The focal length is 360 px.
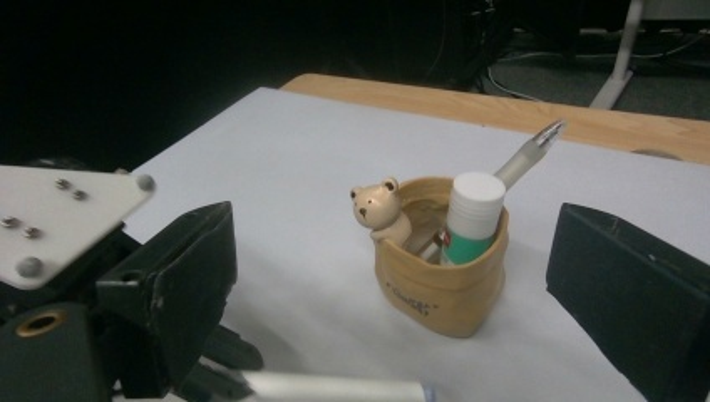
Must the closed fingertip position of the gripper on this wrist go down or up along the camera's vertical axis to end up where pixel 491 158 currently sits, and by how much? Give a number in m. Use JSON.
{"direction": "up", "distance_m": 0.051}

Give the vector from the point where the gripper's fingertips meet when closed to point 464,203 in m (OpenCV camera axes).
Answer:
(0.045, -0.007, 0.065)

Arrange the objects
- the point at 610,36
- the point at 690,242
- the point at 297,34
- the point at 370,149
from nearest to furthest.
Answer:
the point at 690,242 → the point at 370,149 → the point at 297,34 → the point at 610,36

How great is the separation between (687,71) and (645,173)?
160.0cm

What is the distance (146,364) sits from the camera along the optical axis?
0.06 meters

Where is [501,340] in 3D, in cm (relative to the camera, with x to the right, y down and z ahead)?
(9.2, 8.6, 22.5)

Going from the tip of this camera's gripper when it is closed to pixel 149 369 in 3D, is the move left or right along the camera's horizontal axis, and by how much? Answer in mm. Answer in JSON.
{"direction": "left", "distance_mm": 44}

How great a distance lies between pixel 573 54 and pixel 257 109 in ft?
5.32

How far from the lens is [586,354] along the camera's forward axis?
20.8 cm

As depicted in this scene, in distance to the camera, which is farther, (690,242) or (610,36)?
(610,36)

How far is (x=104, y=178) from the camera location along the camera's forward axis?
14.7cm

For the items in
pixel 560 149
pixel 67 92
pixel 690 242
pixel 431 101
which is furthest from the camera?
pixel 67 92

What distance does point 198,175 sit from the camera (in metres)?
0.46

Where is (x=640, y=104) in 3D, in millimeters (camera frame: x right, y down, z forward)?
(1053, -357, 1322)

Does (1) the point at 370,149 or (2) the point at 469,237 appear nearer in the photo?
(2) the point at 469,237

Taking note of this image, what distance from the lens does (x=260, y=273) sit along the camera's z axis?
0.31 m

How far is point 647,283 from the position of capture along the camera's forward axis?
0.07 m

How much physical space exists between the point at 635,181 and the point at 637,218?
0.04 metres

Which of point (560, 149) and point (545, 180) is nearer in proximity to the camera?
point (545, 180)

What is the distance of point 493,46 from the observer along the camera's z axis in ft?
5.76

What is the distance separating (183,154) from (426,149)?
338 mm

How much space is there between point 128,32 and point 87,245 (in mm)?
1019

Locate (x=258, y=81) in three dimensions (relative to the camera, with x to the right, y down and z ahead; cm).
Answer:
(-33.8, -43.0, 129.3)

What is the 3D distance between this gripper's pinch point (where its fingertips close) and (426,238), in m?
0.13

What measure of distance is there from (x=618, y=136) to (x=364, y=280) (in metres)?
0.30

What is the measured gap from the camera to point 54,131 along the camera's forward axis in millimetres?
843

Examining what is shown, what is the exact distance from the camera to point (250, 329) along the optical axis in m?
0.27
